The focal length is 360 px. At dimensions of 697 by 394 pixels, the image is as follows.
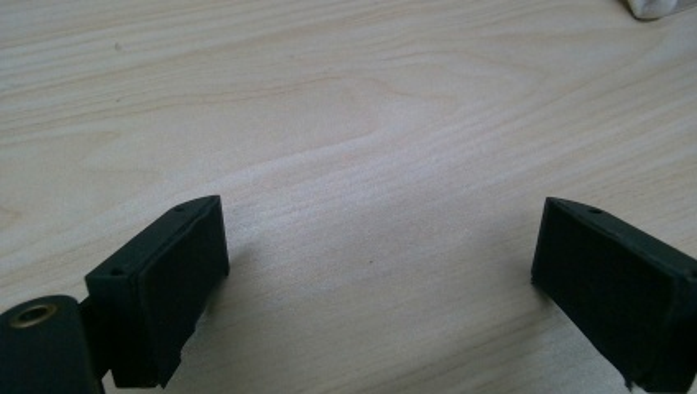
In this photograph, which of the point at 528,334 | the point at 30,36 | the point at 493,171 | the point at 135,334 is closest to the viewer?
the point at 135,334

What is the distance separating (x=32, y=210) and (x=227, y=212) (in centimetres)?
6.3

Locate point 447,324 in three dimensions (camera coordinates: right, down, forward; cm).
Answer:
(2.7, 3.5, 9.8)

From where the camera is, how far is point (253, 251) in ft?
0.351

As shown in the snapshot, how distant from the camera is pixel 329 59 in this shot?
5.58 inches

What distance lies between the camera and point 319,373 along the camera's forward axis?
92 millimetres

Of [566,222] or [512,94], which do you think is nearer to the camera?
[566,222]

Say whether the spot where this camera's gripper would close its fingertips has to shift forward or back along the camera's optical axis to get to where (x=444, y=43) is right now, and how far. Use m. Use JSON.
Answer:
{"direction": "forward", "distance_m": 0.032}

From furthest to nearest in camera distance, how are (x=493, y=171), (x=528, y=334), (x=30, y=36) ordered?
1. (x=30, y=36)
2. (x=493, y=171)
3. (x=528, y=334)

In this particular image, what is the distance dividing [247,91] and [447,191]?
0.082 meters

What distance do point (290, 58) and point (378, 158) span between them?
5.8 centimetres

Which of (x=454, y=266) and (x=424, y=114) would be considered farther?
(x=424, y=114)

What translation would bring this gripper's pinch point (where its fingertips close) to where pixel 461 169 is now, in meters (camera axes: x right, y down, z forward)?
(0.028, -0.017, 0.006)

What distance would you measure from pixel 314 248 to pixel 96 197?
2.91 inches

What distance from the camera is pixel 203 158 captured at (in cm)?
12.2

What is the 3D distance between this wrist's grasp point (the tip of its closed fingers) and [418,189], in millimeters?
17

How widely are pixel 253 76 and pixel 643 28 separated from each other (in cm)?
16.4

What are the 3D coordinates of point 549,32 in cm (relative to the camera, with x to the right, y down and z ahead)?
(8.5, -7.0, 14.9)

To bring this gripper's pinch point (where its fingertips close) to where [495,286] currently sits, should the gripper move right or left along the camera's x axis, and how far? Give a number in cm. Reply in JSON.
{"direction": "right", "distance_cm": 3.3}

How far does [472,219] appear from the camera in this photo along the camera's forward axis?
11.1 centimetres

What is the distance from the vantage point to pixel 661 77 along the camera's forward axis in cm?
13.7

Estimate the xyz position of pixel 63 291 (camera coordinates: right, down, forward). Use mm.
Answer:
(-82, 27, 102)

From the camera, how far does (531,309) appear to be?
9.9 cm

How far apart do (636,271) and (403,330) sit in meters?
0.056

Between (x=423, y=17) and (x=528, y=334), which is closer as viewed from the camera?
(x=528, y=334)

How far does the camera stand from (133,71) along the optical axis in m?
0.139

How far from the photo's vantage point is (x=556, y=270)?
79 mm
